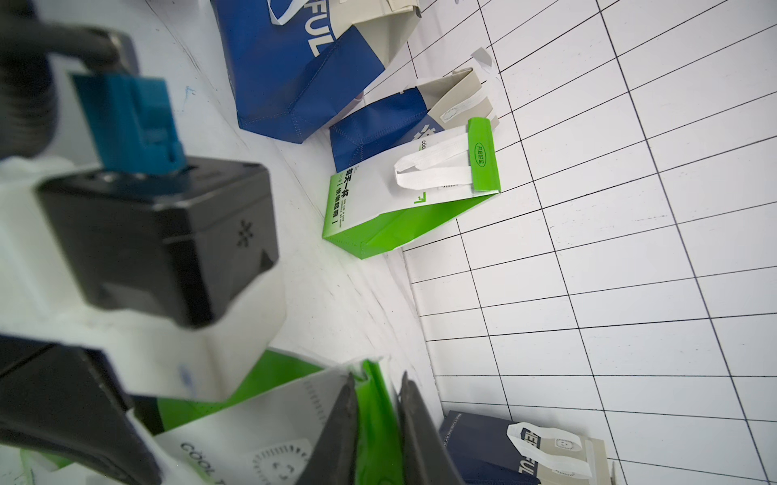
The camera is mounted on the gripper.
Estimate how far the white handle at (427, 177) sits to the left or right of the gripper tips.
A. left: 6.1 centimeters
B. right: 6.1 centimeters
B
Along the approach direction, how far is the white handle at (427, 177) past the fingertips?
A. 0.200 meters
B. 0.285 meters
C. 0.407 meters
B
